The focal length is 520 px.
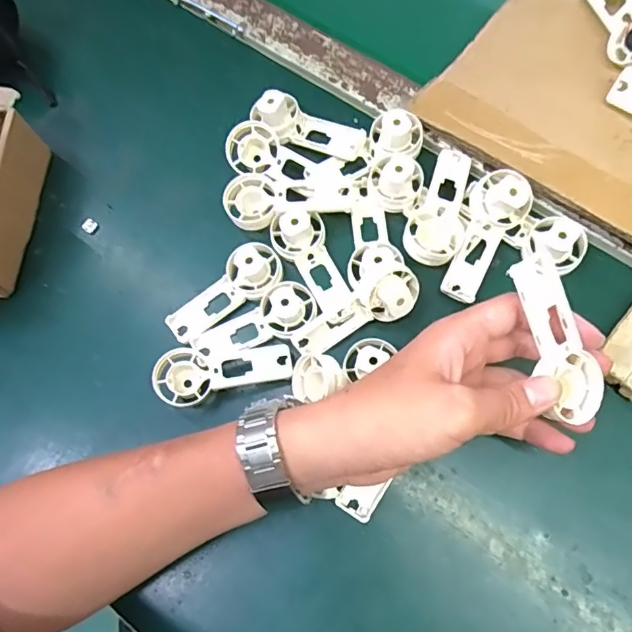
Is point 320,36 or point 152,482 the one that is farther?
point 320,36

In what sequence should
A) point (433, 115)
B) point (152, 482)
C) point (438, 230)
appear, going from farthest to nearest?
1. point (433, 115)
2. point (438, 230)
3. point (152, 482)

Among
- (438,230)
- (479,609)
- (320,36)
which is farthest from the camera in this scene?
(320,36)

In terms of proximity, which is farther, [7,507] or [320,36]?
[320,36]

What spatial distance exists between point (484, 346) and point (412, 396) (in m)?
0.060

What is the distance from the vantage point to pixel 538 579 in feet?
1.008

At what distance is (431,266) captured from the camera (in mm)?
371

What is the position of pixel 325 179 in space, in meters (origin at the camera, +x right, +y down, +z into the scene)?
(0.007, -0.100, 0.395)

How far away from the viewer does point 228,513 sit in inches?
10.70

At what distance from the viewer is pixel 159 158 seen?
0.427 m

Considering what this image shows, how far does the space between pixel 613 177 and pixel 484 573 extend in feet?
0.924

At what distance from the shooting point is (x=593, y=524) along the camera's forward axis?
31.7 centimetres

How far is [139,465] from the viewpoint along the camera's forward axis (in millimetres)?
276

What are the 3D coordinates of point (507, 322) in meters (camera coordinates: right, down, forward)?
(0.103, 0.004, 0.281)

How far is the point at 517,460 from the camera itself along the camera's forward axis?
0.334 meters

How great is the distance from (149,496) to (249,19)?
1.350 feet

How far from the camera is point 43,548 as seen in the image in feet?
0.850

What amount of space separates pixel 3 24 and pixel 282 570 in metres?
0.493

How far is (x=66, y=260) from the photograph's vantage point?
40.7cm

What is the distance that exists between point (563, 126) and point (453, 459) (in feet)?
0.836

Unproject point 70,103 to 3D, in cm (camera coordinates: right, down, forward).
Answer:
(-21.3, -18.2, 46.4)

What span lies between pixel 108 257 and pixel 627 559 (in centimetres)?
42.1
